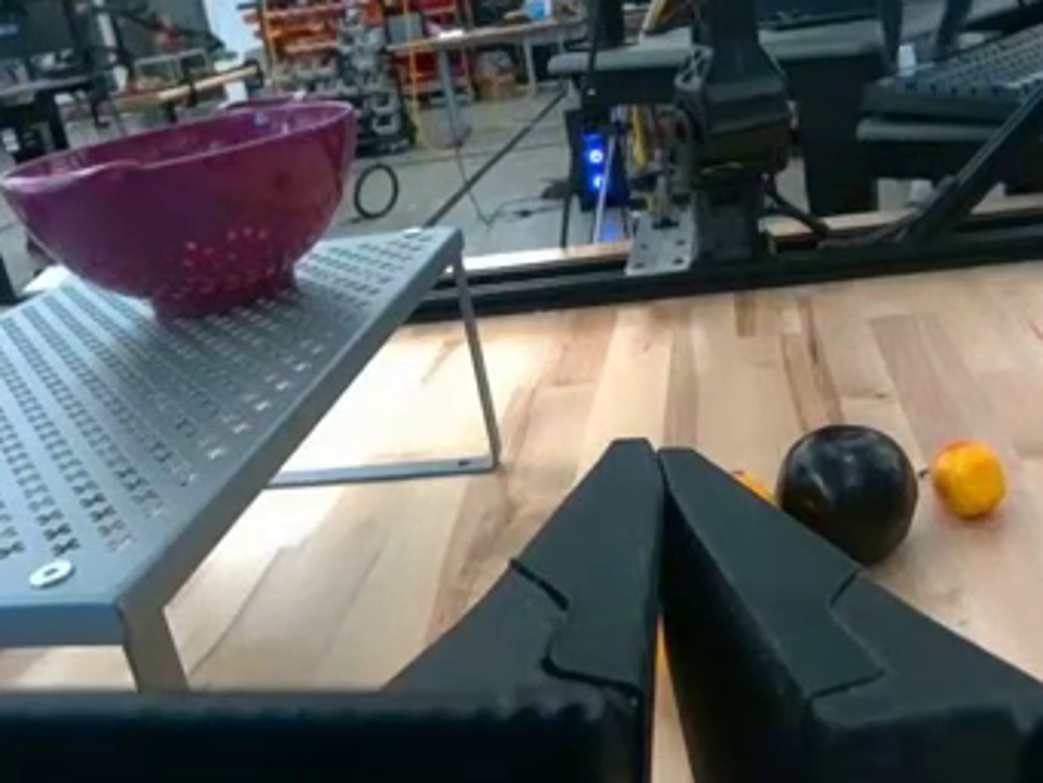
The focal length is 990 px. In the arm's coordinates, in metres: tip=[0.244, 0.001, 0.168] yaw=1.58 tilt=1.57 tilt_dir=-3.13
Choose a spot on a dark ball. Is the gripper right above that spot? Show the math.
Dark ball: pixel (845, 490)
Going straight down, the gripper lands: below the image
Gap right in the image ~ 0.076 m
Gap up in the image ~ 0.257 m
Image right, in the arm's axes = (cos(yaw), sin(yaw)) = (cos(1.58), sin(1.58)) = (-0.009, 1.000)
Image up, in the arm's axes = (-sin(yaw), cos(yaw)) = (-1.000, -0.009)
Move = gap right * image right + gap up * image up = 0.076 * (-0.009, 1.000) + 0.257 * (-1.000, -0.009) = (-0.258, 0.074) m
Target = tip + move = (0.244, 0.001) + (-0.258, 0.074) = (-0.014, 0.075) m
Length of the move = sqrt((-0.258)**2 + 0.074**2) = 0.268 m
Lined up (within 0.02 m)? 0.268 >= 0.02, so no
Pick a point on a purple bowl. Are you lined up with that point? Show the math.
Purple bowl: pixel (178, 212)
Going straight down, the gripper lands: below the image
Gap right in the image ~ -0.167 m
Gap up in the image ~ 0.280 m
Image right, in the arm's axes = (cos(yaw), sin(yaw)) = (cos(1.58), sin(1.58)) = (-0.009, 1.000)
Image up, in the arm's axes = (-sin(yaw), cos(yaw)) = (-1.000, -0.009)
Move = gap right * image right + gap up * image up = -0.167 * (-0.009, 1.000) + 0.280 * (-1.000, -0.009) = (-0.278, -0.170) m
Target = tip + move = (0.244, 0.001) + (-0.278, -0.170) = (-0.034, -0.169) m
Length of the move = sqrt((-0.278)**2 + (-0.170)**2) = 0.326 m
Lined up (within 0.02 m)? 0.326 >= 0.02, so no
